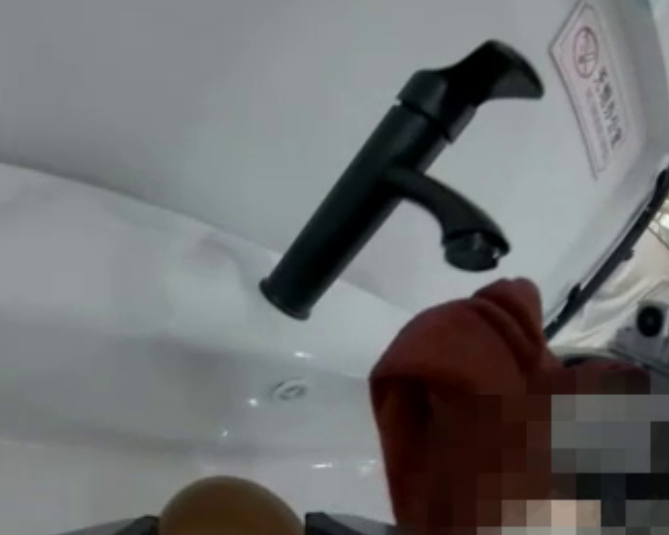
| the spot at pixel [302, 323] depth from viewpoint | 23.5 cm |
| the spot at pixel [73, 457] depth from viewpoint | 12.1 cm |
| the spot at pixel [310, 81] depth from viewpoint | 25.3 cm |
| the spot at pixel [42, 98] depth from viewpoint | 15.8 cm |
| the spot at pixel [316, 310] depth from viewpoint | 26.3 cm |
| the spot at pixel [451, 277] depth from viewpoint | 46.8 cm |
